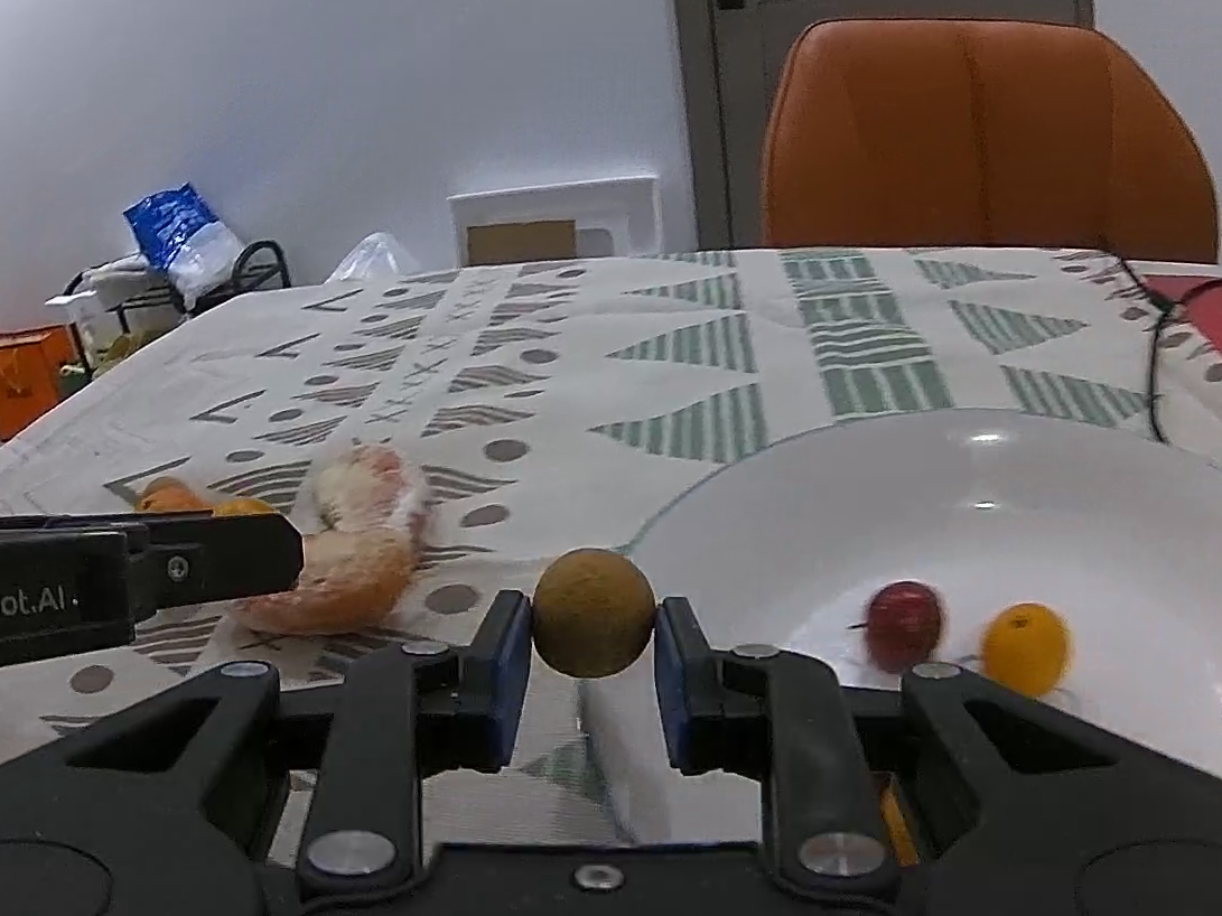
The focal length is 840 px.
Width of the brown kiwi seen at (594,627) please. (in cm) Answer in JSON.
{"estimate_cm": 1.9}

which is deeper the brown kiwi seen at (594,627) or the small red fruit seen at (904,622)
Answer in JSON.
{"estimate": "small red fruit"}

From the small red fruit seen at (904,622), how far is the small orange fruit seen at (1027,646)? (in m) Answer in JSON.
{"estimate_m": 0.033}

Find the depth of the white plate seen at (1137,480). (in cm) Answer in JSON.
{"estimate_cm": 21.8}

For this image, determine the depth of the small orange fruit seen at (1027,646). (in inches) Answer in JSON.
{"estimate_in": 7.0}

